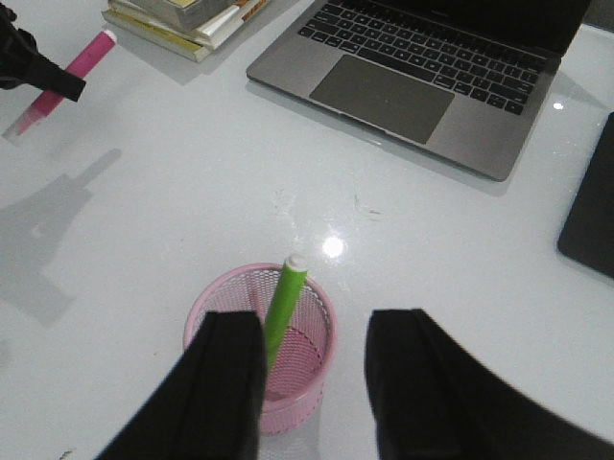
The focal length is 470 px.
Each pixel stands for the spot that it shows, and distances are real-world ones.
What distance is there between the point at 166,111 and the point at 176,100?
2.0 cm

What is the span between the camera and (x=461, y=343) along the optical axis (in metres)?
0.374

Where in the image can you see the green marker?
(282, 303)

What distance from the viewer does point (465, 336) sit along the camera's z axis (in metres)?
0.377

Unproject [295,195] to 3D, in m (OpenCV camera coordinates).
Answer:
(-0.008, -0.022, 0.453)

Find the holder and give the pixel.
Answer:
(226, 307)

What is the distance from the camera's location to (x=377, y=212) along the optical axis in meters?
0.443

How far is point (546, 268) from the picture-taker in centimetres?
41.1

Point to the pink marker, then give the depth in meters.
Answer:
[91,56], 0.409 meters

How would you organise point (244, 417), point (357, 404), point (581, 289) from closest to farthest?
1. point (244, 417)
2. point (357, 404)
3. point (581, 289)

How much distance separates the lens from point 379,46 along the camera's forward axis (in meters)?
0.559

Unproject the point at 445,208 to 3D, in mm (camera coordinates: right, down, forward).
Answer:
(133, -10, 445)

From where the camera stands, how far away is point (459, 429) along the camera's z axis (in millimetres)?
75

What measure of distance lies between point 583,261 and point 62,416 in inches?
17.12

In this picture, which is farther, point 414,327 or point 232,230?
point 232,230

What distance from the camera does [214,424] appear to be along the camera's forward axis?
0.251ft

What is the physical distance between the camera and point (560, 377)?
0.360m

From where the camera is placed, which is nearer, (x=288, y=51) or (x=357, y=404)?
(x=357, y=404)

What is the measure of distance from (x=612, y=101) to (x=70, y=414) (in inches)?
23.78

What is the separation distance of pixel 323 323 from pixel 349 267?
0.406 feet
